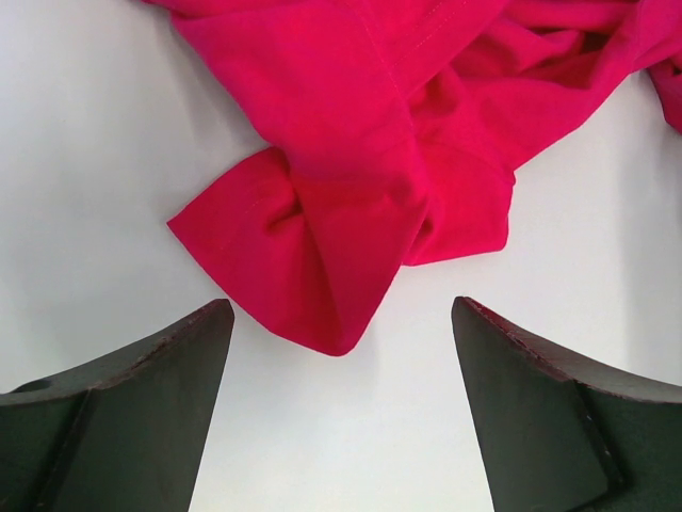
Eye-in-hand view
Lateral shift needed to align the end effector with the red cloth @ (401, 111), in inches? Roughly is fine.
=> right: 1 in
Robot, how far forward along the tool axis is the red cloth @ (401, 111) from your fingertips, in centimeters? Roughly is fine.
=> 7 cm
